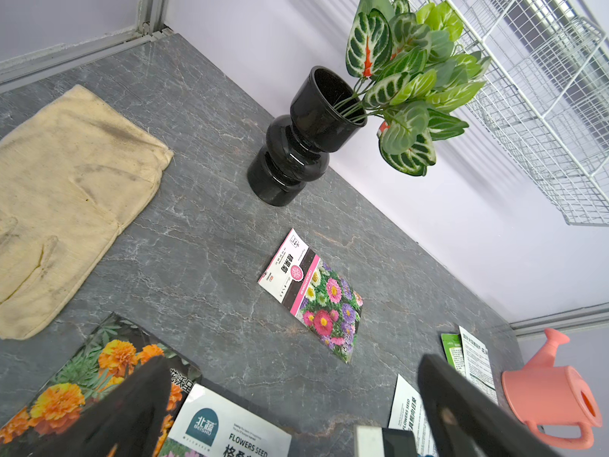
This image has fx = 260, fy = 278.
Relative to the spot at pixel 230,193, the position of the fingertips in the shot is lower.
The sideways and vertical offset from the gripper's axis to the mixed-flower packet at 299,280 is 1.6 centimetres to the right and 15.5 centimetres down.
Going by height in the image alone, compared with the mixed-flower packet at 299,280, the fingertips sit lower.
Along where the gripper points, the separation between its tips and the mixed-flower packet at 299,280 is 24.7 centimetres.
